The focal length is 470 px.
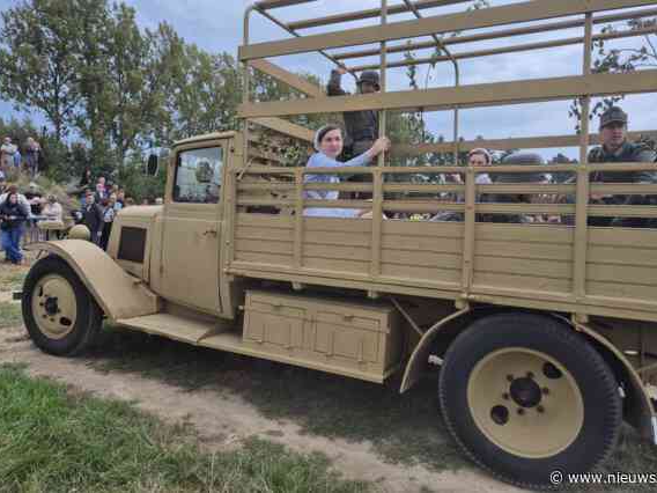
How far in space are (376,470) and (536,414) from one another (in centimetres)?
104

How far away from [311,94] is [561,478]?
382 centimetres

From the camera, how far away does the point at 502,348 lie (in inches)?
111

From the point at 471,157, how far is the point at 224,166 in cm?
208

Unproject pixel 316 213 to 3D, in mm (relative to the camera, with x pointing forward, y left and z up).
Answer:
(3565, 90, 248)

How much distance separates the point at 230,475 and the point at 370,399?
60.8 inches

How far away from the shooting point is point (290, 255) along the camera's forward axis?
359 cm

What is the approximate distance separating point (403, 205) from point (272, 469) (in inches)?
70.6

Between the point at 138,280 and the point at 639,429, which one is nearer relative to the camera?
the point at 639,429

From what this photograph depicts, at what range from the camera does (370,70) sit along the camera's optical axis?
502 centimetres

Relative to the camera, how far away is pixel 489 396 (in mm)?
2957

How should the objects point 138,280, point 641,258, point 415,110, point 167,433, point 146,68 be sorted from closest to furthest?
point 641,258
point 167,433
point 415,110
point 138,280
point 146,68

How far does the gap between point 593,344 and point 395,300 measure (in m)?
1.27

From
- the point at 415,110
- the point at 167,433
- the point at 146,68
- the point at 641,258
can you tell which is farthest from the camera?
the point at 146,68

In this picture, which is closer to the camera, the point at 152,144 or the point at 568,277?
the point at 568,277

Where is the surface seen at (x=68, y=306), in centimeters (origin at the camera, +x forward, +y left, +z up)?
(474, 255, -59)

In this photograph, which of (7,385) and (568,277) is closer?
(568,277)

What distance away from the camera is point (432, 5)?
364 centimetres

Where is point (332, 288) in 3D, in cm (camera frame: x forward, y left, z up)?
(377, -3, -34)

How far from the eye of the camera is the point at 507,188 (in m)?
2.80

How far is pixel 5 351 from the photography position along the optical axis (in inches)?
192

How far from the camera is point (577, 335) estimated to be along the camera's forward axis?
8.88 ft

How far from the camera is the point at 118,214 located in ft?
17.2
